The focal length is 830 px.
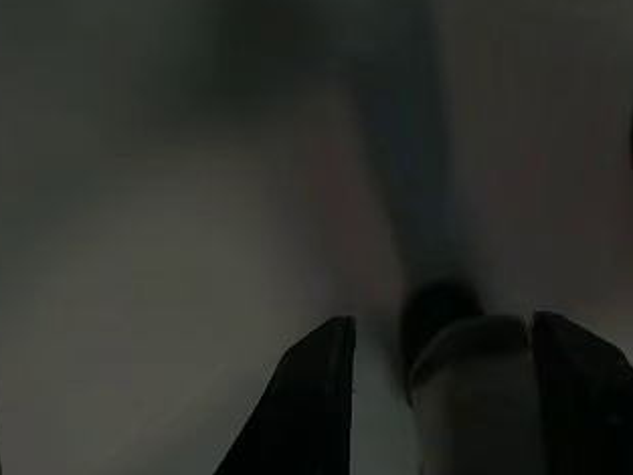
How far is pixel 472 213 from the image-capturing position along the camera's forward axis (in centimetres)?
59.9

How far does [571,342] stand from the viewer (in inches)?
3.66

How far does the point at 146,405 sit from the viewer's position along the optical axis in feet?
2.045

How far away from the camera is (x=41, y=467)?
2.063ft

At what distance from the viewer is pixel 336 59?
584mm

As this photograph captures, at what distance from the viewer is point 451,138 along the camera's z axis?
1.942ft

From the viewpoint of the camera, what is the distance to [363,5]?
57.9 cm

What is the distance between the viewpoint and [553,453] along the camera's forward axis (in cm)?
9.2

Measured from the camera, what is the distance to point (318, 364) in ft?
0.306
